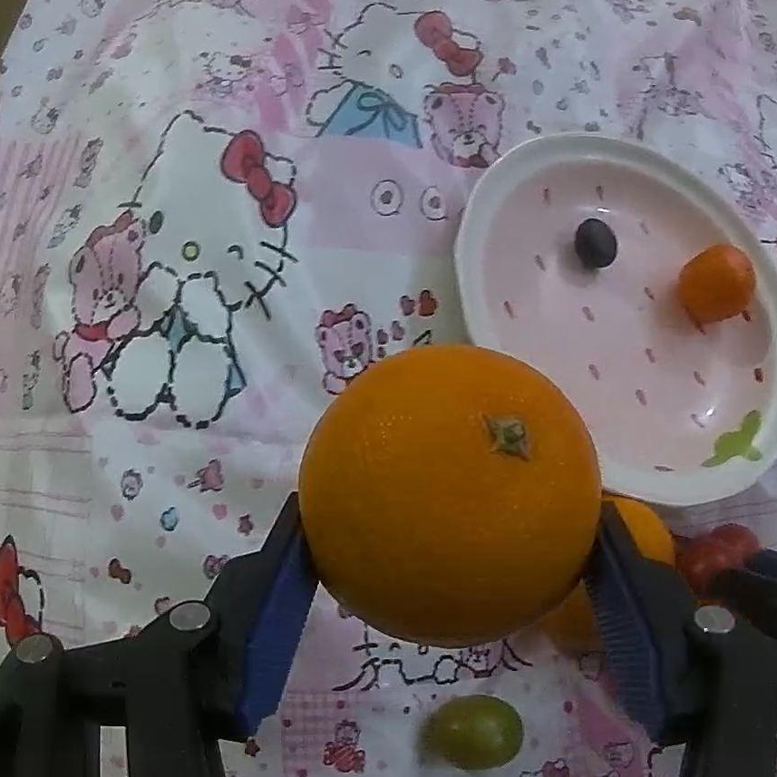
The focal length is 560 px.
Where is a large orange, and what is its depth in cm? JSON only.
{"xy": [449, 475], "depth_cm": 8.8}
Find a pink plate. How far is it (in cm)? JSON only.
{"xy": [685, 410], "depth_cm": 26.1}
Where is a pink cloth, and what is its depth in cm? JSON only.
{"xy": [267, 66], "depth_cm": 24.4}
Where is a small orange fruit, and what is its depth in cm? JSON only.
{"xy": [716, 283], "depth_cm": 25.7}
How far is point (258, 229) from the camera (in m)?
0.22
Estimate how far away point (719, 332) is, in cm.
28.4
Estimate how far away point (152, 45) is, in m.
0.23
